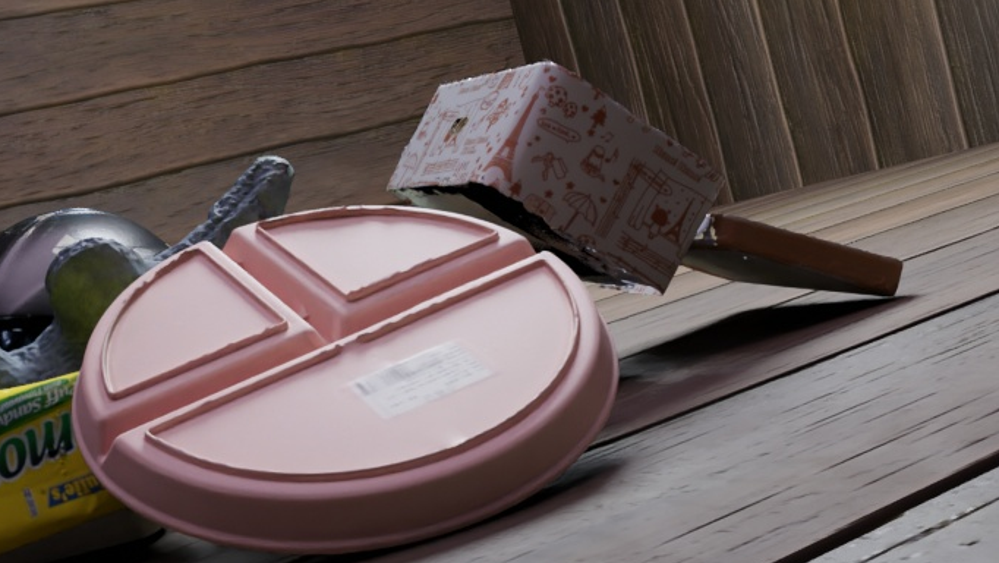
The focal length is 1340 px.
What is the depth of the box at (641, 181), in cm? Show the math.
Edge pixels: (436, 96), (895, 294)
True size ~ 30.2 cm
Apparent size = sqrt((895 - 436)**2 + (294 - 96)**2) = 500 px
Distance = focal length * true size / apparent size = 1340 * 30.2 / 500 = 80.9 cm
